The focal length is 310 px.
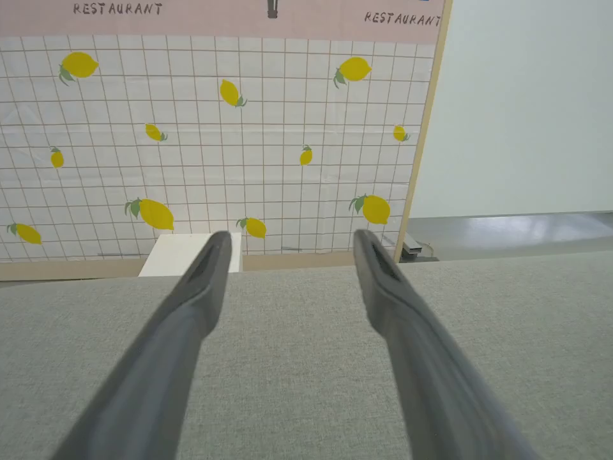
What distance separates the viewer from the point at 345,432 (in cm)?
20.1

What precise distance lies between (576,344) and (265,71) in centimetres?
68.8

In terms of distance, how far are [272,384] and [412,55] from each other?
76.2 cm

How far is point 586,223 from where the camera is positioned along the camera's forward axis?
1348 mm

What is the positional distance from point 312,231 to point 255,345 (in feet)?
2.16

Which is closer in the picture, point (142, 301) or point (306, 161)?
point (142, 301)

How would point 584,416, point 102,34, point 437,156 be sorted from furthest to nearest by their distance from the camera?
point 437,156 → point 102,34 → point 584,416

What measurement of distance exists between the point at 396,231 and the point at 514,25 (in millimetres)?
674

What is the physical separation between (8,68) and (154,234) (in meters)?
0.49

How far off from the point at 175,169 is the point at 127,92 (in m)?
0.20

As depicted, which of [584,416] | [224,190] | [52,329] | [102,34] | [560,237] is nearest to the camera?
[584,416]

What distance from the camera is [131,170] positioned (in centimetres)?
73.6

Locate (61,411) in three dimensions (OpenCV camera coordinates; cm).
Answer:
(-16.5, 12.3, 19.6)

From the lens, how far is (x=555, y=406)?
0.23 metres

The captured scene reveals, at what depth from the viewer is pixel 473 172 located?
1.11 metres

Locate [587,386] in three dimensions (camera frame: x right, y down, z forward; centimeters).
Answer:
(20.6, 11.5, 24.1)

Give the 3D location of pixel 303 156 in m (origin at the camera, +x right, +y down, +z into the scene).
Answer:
(-0.010, -0.189, 0.798)

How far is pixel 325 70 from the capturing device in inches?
27.91

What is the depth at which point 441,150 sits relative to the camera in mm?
1053

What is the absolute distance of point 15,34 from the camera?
556 mm

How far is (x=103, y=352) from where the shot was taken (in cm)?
24.3

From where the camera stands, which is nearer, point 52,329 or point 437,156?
point 52,329

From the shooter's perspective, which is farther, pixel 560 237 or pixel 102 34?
pixel 560 237
